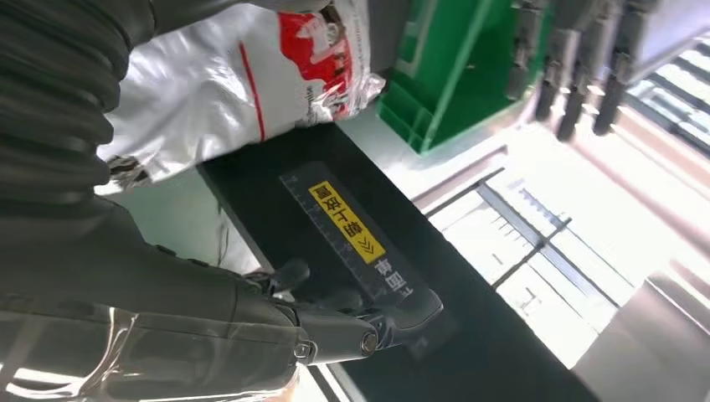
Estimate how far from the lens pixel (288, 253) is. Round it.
approx. 11 in
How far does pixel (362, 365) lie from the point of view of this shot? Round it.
approx. 10 in
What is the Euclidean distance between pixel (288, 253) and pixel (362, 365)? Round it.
approx. 4 in
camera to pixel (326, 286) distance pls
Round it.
approx. 11 in
